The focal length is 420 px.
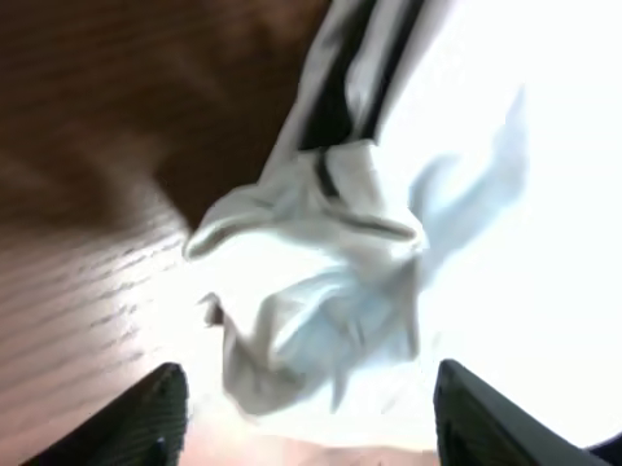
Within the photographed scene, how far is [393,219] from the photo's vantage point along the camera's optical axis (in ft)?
0.363

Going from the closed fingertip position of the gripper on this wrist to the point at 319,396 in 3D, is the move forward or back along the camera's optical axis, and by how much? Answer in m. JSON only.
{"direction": "forward", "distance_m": 0.027}

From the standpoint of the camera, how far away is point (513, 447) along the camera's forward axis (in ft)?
0.206

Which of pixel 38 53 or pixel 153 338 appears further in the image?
pixel 153 338

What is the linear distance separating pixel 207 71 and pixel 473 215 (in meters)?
0.086

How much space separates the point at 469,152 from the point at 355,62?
4.0 cm

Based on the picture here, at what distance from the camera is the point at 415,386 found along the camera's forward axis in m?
0.122

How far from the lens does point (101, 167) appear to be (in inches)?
4.67

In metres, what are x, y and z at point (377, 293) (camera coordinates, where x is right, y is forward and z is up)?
(0.019, 0.123, -0.017)

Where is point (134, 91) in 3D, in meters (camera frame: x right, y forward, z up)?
(-0.049, 0.116, 0.040)

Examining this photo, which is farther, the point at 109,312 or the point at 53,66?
the point at 109,312

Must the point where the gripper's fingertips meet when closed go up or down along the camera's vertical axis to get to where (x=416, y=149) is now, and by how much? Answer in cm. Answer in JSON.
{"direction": "up", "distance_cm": 5.6}

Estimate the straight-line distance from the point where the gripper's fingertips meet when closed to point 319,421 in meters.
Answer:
0.038

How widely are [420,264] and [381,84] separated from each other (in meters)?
0.050

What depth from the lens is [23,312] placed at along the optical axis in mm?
123

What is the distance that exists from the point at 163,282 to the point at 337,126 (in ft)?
0.245

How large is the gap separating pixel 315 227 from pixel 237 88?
0.159ft

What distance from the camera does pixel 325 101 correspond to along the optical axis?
12.8 centimetres

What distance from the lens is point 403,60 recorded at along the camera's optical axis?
4.16 inches

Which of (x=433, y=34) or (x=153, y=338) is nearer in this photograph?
(x=433, y=34)

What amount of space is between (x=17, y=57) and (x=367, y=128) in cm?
9.2

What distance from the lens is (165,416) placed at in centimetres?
8.2

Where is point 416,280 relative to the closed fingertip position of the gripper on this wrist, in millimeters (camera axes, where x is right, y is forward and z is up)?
(32, 22, 21)

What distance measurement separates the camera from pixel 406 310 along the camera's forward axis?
0.391 feet

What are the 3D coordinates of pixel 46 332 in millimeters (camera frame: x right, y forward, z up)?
(-82, 127, -31)
